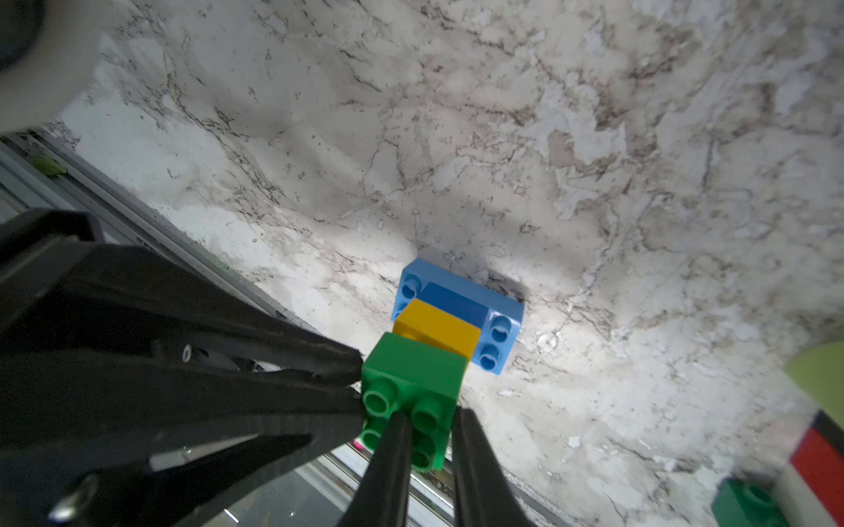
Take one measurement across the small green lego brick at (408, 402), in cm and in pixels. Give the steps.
Actual span ≈ 2.8 cm
Opposite edges: (361, 391), (454, 413)
Span in the image = √((454 - 361)² + (413 - 391)²) = 96 px
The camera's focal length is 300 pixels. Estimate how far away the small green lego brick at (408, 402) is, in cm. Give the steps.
Depth = focal length × actual span / span in the image = 300 × 2.8 / 96 = 8.8 cm
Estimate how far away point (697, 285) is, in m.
0.124
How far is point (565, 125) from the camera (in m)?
0.126
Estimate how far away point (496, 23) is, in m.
0.125
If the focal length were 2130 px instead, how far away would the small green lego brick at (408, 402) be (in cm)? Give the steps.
Depth = focal length × actual span / span in the image = 2130 × 2.8 / 96 = 62.1 cm
